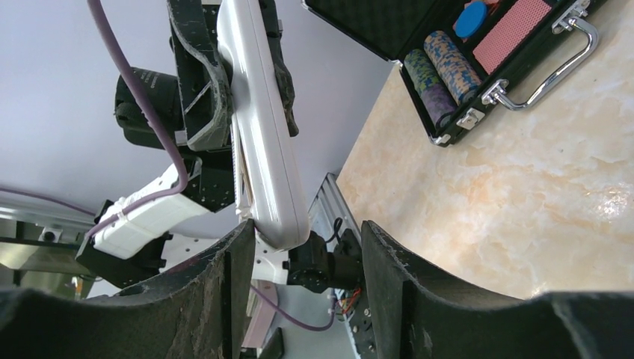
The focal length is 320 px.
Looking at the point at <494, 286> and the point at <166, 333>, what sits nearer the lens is the point at <166, 333>.
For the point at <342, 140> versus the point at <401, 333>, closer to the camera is the point at <401, 333>.
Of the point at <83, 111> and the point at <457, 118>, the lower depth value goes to the point at <457, 118>.
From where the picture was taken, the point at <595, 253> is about 0.28 m away.
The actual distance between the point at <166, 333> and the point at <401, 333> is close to 0.05 m.
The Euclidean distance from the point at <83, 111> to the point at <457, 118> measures 0.69 m.
